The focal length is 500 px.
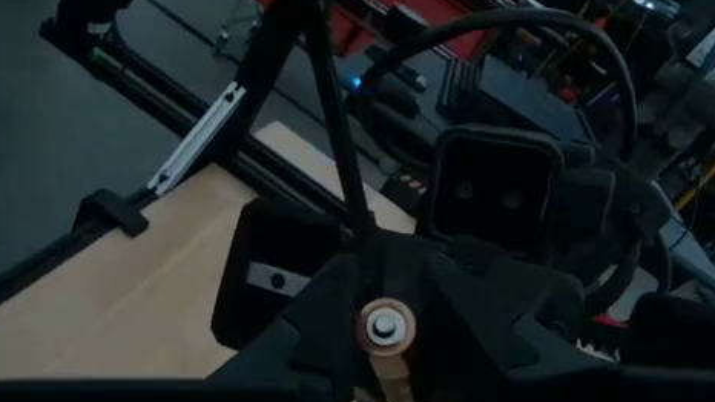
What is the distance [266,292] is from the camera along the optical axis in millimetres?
201

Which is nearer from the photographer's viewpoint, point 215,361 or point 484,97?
point 215,361

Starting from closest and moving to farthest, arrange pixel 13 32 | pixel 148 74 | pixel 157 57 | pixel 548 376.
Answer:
pixel 548 376
pixel 148 74
pixel 13 32
pixel 157 57

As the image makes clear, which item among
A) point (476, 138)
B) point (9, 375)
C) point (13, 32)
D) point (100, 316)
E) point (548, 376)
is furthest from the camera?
point (13, 32)

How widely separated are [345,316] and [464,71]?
3.860 feet

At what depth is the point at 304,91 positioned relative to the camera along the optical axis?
2.687m

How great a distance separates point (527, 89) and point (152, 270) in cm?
87.8

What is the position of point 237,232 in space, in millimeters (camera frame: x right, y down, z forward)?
(-50, 13, 205)

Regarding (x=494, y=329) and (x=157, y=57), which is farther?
(x=157, y=57)

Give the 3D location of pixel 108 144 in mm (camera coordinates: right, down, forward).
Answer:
(-902, -202, 1737)

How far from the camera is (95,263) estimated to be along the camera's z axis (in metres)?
0.415

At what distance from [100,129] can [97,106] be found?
140 millimetres

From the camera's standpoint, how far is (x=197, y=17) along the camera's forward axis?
277.5 cm

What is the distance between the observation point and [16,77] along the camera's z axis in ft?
5.677

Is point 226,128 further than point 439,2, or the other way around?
point 439,2

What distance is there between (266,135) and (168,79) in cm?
14.9

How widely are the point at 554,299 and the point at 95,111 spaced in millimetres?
2017

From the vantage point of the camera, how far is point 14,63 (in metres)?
1.778

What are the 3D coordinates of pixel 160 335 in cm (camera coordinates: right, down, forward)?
(-16.2, 11.0, 40.1)

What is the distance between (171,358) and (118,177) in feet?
4.731

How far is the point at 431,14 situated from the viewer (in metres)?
2.277

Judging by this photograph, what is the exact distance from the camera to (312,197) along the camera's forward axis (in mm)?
631

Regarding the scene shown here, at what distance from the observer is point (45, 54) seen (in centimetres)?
191.0
